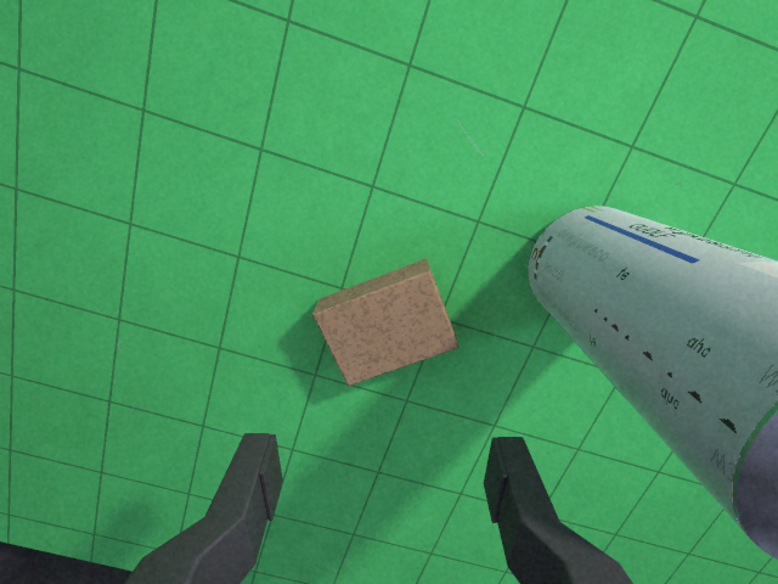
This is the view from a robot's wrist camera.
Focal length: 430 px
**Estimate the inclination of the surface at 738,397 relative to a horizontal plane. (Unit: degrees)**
about 90 degrees

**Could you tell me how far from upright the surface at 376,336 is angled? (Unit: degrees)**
about 90 degrees

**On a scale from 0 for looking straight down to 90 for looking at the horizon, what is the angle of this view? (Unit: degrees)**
about 20 degrees

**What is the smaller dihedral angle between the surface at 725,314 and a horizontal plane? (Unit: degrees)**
about 90 degrees

